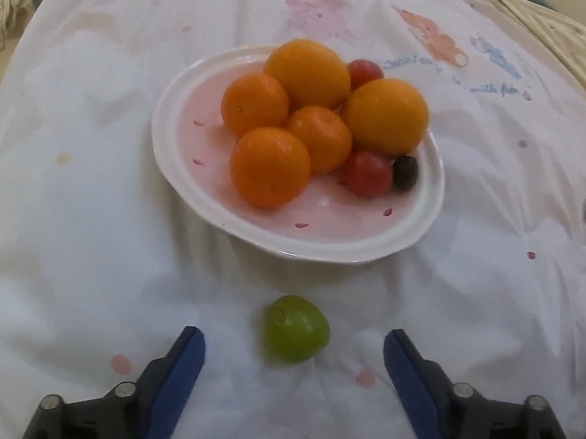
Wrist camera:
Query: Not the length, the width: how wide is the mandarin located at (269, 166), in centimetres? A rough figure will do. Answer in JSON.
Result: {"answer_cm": 4}
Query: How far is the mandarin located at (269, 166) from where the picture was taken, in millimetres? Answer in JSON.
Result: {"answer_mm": 136}
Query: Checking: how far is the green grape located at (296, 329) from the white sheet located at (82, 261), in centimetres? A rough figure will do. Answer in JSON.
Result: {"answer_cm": 11}
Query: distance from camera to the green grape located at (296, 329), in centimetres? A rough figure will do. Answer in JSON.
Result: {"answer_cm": 13}
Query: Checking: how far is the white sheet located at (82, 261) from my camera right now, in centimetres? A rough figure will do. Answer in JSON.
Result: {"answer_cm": 12}
